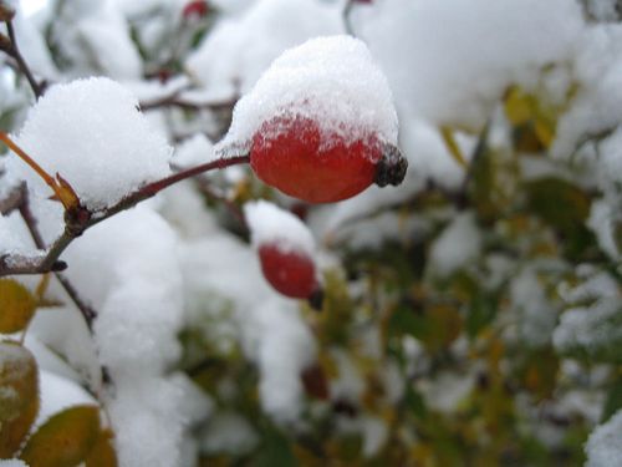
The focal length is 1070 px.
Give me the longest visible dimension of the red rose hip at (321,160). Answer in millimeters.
18 millimeters
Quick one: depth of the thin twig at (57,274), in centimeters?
15.0 centimeters
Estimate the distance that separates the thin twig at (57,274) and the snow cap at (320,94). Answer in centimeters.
5.1 centimeters
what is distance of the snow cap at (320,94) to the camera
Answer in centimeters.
12.1 centimeters
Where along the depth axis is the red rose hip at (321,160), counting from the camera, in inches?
4.7 inches
